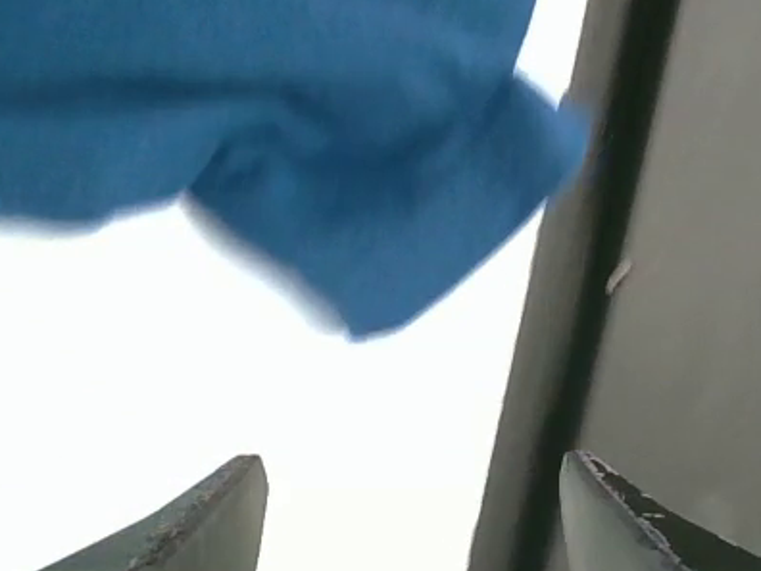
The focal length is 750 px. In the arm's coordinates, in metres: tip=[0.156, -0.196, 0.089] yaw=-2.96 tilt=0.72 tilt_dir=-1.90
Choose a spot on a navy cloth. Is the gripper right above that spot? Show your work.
Navy cloth: pixel (304, 74)
Going straight down, the gripper lands at: (301, 377)
Offset right in the image ≈ 0.000 m
Offset up in the image ≈ 0.082 m
Image right, in the arm's axes = (cos(yaw), sin(yaw)) = (cos(-2.96), sin(-2.96)) = (-0.984, -0.181)
Image up, in the arm's axes = (-sin(yaw), cos(yaw)) = (0.181, -0.984)
Move = offset right × image right + offset up × image up = 0.000 × (-0.984, -0.181) + 0.082 × (0.181, -0.984) = (0.015, -0.081) m
Goal = tip + move = (0.156, -0.196) + (0.015, -0.081) = (0.171, -0.277) m
Length of the move = √(0.015² + (-0.081)²) = 0.082 m
Lined up (within 0.02 m)? 0.082 ≥ 0.02, so no
